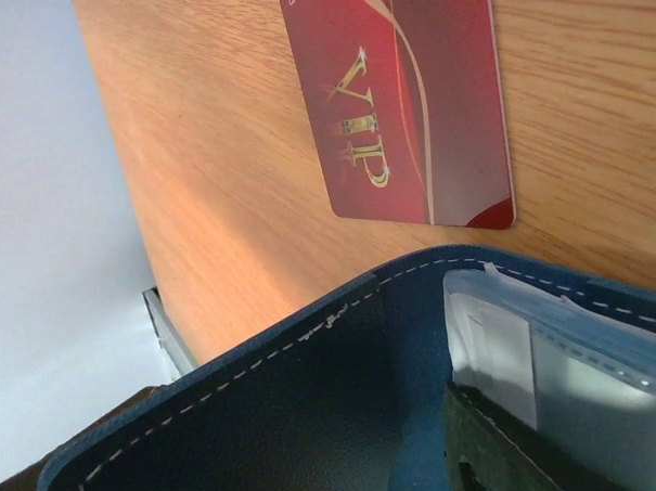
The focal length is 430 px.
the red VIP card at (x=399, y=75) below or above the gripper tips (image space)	above
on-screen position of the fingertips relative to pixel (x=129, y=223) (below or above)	below
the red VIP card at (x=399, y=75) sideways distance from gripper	right: 1.7 cm
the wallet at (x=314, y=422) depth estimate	7.7 cm
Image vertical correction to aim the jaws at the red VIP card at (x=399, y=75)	up
